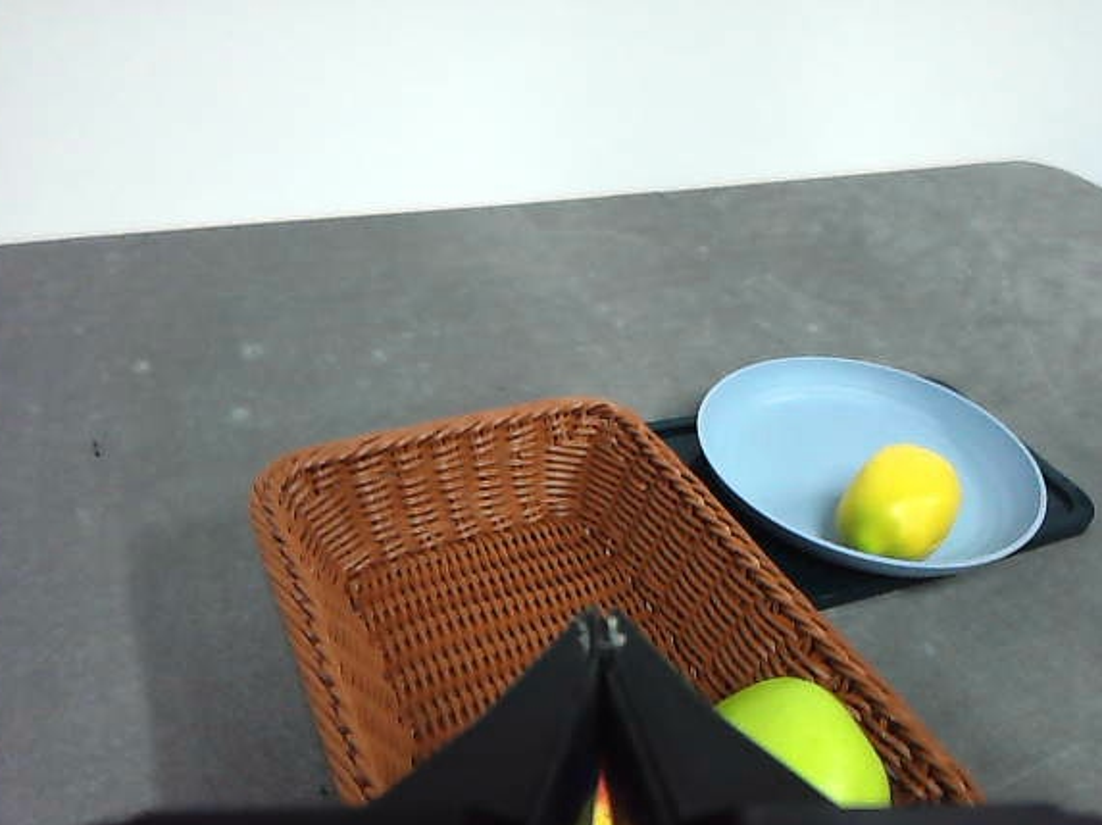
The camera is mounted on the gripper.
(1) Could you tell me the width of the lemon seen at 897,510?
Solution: It measures about 5.4 cm.
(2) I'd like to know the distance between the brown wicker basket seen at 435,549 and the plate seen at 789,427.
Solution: 25.1 cm or so.
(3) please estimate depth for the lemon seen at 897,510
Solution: The lemon seen at 897,510 sits about 44.0 cm away.
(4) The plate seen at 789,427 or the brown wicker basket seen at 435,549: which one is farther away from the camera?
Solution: The farther one is the plate.
